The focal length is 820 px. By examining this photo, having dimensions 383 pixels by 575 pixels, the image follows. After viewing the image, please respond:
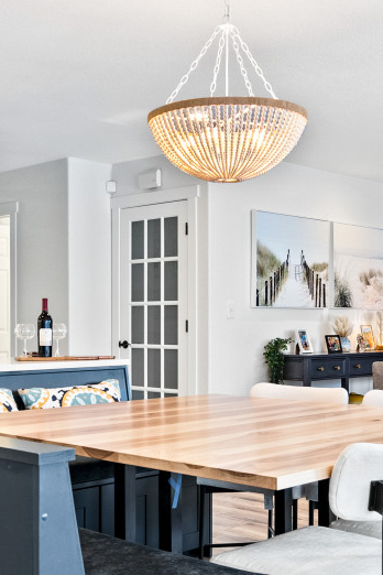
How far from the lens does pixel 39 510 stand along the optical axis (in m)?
1.14

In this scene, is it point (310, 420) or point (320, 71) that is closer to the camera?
point (310, 420)

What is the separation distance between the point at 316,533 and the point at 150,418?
2.34 ft

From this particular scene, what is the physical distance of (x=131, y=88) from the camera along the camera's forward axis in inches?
180

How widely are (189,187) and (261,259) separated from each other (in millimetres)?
787

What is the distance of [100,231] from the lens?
21.9ft

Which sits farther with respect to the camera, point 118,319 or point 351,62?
point 118,319

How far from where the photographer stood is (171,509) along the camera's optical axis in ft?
9.24

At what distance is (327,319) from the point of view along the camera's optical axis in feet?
22.9

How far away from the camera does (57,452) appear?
1.17 m

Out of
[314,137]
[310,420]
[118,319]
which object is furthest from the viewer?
[118,319]

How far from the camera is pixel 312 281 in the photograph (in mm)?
6798

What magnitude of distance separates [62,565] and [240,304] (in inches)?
202

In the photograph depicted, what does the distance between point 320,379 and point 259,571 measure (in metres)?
4.68

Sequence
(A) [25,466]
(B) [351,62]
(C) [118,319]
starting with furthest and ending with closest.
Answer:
(C) [118,319] > (B) [351,62] > (A) [25,466]

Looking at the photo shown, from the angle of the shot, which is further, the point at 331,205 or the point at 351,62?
the point at 331,205

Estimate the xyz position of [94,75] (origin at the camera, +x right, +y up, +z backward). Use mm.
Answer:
(-492, 1066, -4355)

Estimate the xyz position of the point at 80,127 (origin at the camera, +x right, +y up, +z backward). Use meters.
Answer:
(-0.71, 1.01, -5.46)

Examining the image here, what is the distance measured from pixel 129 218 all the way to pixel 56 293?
829mm

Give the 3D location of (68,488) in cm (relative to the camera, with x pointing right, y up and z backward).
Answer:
(-18, -30, -119)

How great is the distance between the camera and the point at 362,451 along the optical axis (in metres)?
1.66

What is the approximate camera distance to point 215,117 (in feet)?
9.08

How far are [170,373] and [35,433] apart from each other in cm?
418
